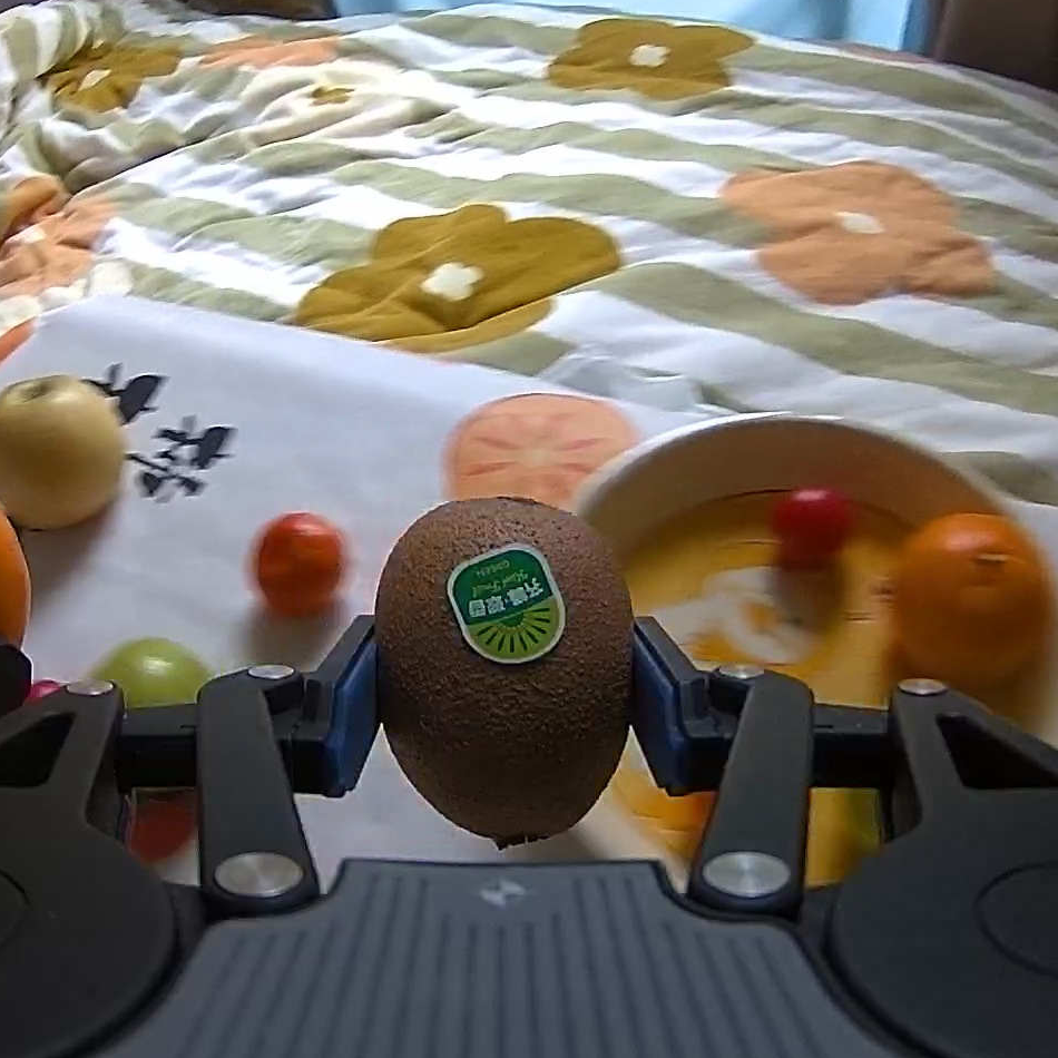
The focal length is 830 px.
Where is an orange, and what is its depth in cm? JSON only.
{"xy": [973, 600], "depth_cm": 23.2}
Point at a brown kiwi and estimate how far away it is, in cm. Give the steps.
Pixel: (506, 667)
Opposite edges: (379, 671), (632, 671)
Span in the image = 632 - 379 = 253 px
True span ≈ 3.8 cm
Distance = focal length * true span / span in the image = 830 * 3.8 / 253 = 12.5 cm
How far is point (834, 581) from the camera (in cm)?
29.3
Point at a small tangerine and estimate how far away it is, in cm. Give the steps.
Pixel: (300, 561)
Opposite edges: (299, 512), (299, 617)
Span in the image = 617 - 512 = 105 px
True span ≈ 4.0 cm
Distance = focal length * true span / span in the image = 830 * 4.0 / 105 = 31.6 cm
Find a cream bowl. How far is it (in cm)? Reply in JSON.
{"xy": [756, 444], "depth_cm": 31.7}
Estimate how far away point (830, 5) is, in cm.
129.7
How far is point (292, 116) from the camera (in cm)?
104.5
